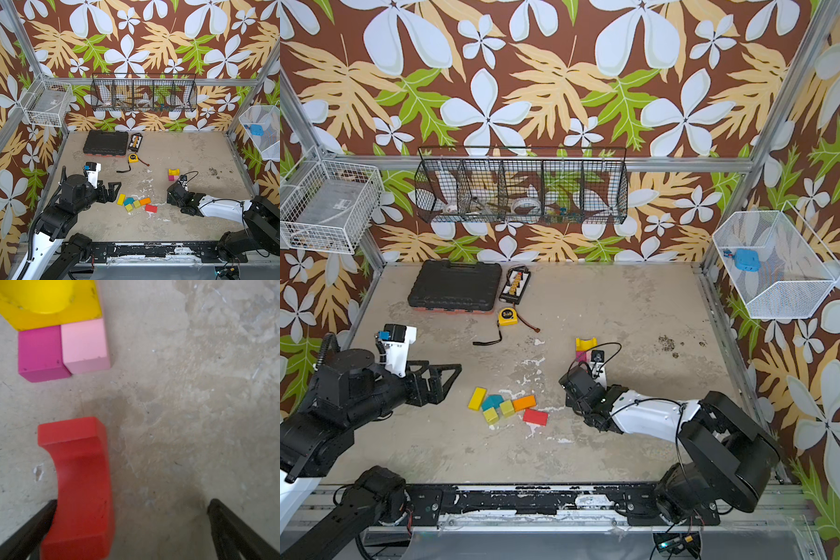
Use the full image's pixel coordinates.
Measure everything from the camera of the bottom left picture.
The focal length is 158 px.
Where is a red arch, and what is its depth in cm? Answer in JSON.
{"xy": [80, 473], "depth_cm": 8.9}
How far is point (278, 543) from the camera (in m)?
0.10
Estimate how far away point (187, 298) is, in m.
0.13
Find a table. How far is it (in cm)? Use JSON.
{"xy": [226, 401], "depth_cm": 11.2}
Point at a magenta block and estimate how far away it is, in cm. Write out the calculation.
Pixel: (41, 352)
Opposite edges: (18, 358), (62, 351)
Span in pixels = √((62 - 18)² + (358 - 351)²) = 45 px
Physical span ≈ 2.9 cm
Depth = focal length · physical span / span in pixels = 158 · 2.9 / 45 = 10.2 cm
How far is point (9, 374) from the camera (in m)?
0.12
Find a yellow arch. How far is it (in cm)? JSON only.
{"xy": [45, 306], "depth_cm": 9.4}
